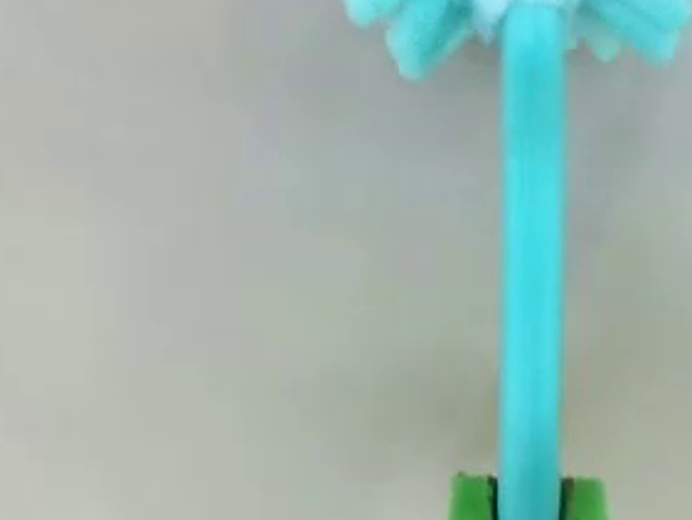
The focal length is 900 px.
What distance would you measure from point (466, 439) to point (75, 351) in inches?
5.70

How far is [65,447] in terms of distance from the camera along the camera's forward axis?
33.0 cm

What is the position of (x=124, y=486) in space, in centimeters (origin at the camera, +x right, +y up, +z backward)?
(-8.4, -8.4, -32.5)

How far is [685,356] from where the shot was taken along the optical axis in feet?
0.85

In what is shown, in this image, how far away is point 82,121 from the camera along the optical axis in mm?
301

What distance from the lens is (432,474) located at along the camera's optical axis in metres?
0.29

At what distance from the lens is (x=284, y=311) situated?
0.29 metres

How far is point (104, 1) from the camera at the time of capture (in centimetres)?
29.1

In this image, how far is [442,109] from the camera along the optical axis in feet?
0.87

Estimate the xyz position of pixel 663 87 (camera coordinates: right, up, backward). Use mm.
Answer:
(91, 51, -246)

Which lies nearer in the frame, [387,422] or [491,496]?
[491,496]

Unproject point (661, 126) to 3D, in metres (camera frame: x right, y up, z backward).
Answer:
(0.091, 0.039, -0.249)

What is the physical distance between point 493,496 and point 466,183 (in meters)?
0.14

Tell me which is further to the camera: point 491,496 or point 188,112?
point 188,112

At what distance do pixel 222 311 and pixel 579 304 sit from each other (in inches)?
4.61

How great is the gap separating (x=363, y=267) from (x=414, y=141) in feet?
0.14

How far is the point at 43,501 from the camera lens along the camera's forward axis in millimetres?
339

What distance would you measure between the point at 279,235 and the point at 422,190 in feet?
0.16

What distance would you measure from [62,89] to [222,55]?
0.205 feet

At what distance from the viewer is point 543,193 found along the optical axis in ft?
0.43
